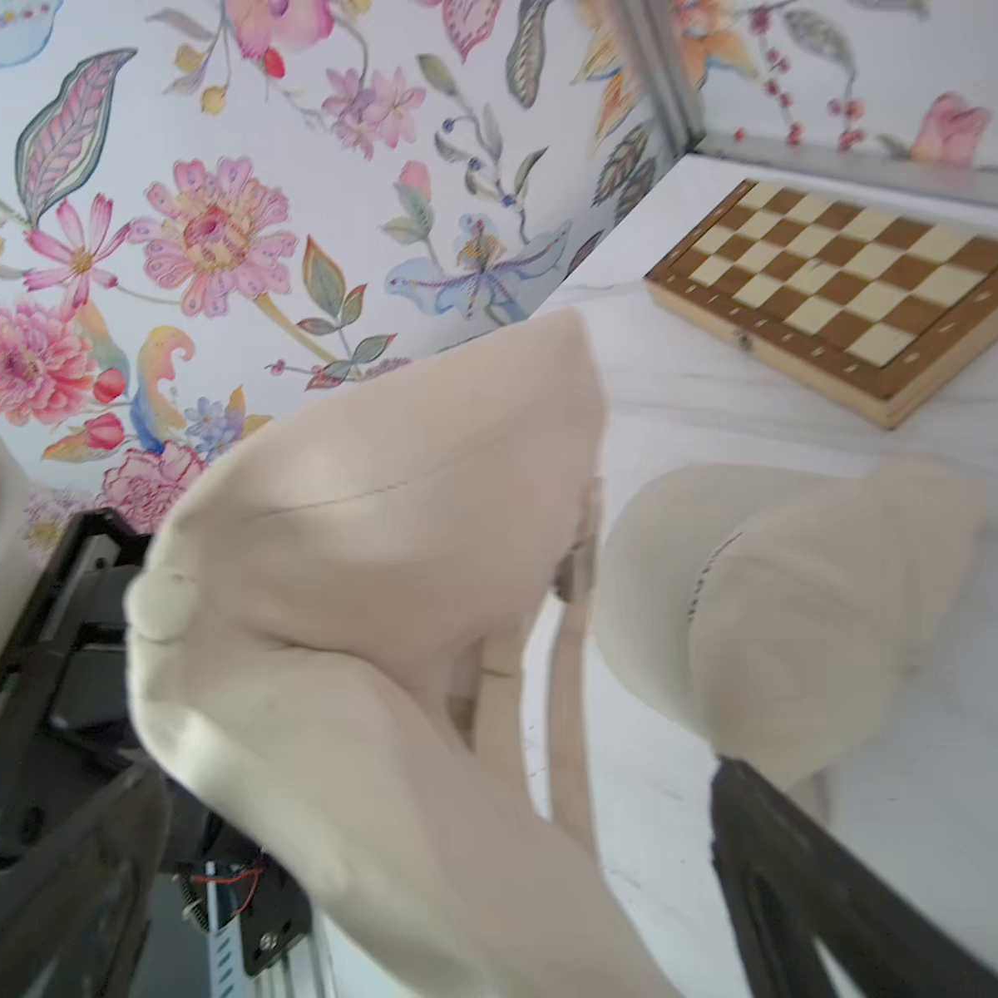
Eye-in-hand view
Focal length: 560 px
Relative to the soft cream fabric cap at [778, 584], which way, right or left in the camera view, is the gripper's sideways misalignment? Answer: left
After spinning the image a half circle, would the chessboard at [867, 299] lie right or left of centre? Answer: left
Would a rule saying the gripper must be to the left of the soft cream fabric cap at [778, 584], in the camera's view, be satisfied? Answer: yes
